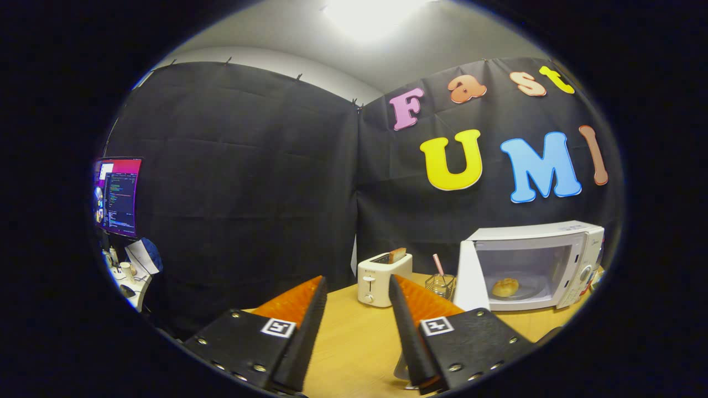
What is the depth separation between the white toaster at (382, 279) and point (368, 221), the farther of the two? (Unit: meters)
roughly 0.550m

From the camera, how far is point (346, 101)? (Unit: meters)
roughly 1.113m

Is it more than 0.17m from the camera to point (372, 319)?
yes

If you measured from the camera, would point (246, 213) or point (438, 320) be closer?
point (438, 320)

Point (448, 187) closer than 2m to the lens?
yes

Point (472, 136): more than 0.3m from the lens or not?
yes

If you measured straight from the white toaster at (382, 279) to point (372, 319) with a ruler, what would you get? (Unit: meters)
roughly 0.146m

